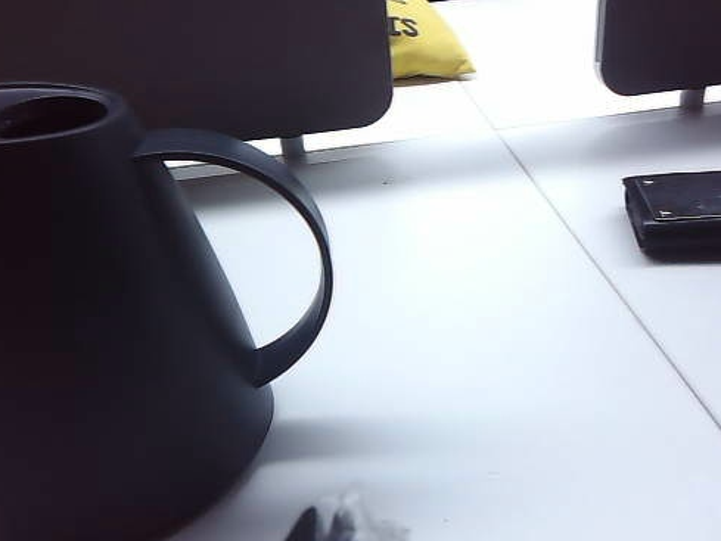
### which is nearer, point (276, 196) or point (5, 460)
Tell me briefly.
Point (5, 460), it seems.

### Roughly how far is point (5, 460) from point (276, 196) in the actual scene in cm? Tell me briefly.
About 35.3cm, straight-line.

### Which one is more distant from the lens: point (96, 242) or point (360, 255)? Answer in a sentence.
That's point (360, 255).

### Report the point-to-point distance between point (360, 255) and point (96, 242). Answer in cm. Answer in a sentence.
My estimate is 25.7cm.

